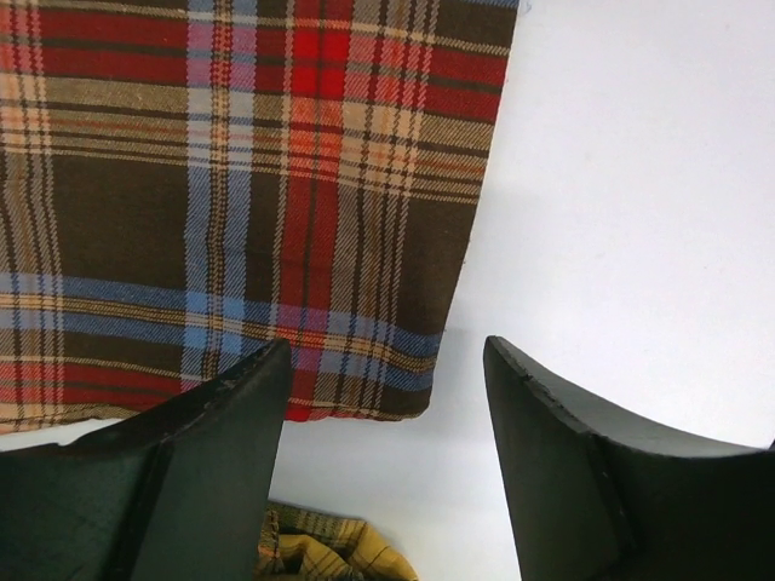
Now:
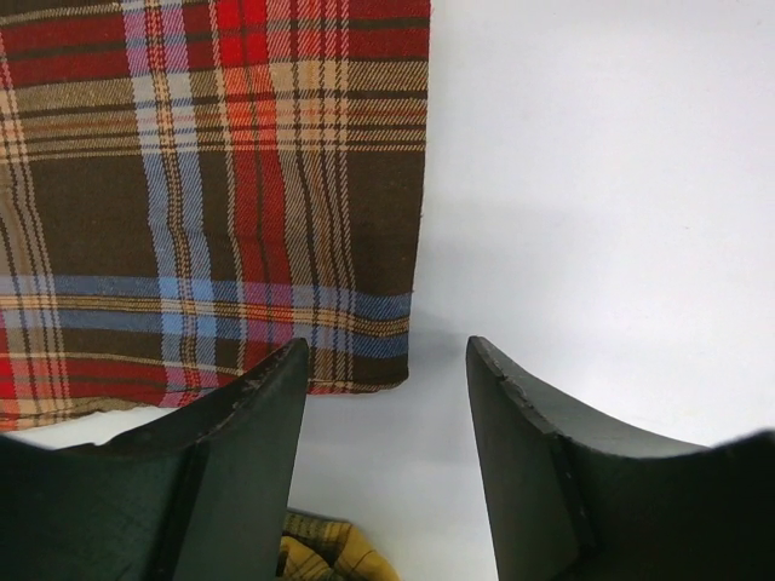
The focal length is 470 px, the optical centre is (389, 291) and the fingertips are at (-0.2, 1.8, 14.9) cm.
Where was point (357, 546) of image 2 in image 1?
[373, 542]
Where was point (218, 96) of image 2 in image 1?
[282, 121]
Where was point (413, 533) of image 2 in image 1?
[437, 535]
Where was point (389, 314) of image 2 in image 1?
[425, 351]
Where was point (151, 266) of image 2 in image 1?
[180, 279]
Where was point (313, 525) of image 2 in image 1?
[329, 523]
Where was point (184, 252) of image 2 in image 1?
[218, 269]
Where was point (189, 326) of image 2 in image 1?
[213, 341]
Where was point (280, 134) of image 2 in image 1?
[343, 169]
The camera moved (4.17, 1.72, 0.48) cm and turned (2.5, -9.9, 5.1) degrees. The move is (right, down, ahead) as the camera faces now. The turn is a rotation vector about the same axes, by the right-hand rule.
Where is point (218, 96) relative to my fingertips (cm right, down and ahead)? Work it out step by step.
In image 1: (282, 121)
Lens distortion: small
Without the rotation = (282, 121) rotated by (-2.5, 9.9, -5.1) degrees = (353, 154)
Shift in x = 353 - 218 = 135 px
Pixels from centre = 353 - 389 = -36 px
Depth = (focal length * move right - pixels from centre * move ahead) / shift = (470 * 4.17 - (-36) * 0.48) / 135 = (1959.9 - (-17.28)) / 135 = 1977.18 / 135 = 14.6 cm
Right of the camera = (x - centre x) * depth / focal length = (218 - 389) * 14.6 / 470 = -5.3 cm
Down from the camera = (y - centre y) * depth / focal length = (96 - 291) * 14.6 / 470 = -6.1 cm
From the fingertips = (right, down, depth) - fingertips = (-5.3, -6.1, 14.6) - (-0.2, 1.8, 14.9) = (-5.1, -7.9, -0.3) cm
Between the fingers? no
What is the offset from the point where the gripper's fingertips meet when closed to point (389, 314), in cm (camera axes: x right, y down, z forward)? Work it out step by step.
In image 1: (425, 351)
Lens distortion: small
Without the rotation = (425, 351) rotated by (-2.5, 9.9, -5.1) degrees = (515, 367)
Shift in x = 515 - 389 = 126 px
Pixels from centre = 515 - 389 = 126 px
Depth = (focal length * move right - pixels from centre * move ahead) / shift = (470 * 4.17 - 126 * 0.48) / 126 = (1959.9 - 60.48) / 126 = 1899.42 / 126 = 15.1 cm
Right of the camera = (x - centre x) * depth / focal length = (389 - 389) * 15.1 / 470 = 0.0 cm
Down from the camera = (y - centre y) * depth / focal length = (314 - 291) * 15.1 / 470 = 0.7 cm
From the fingertips = (right, down, depth) - fingertips = (0.0, 0.7, 15.1) - (-0.2, 1.8, 14.9) = (0.2, -1.1, 0.2) cm
Between the fingers? maybe
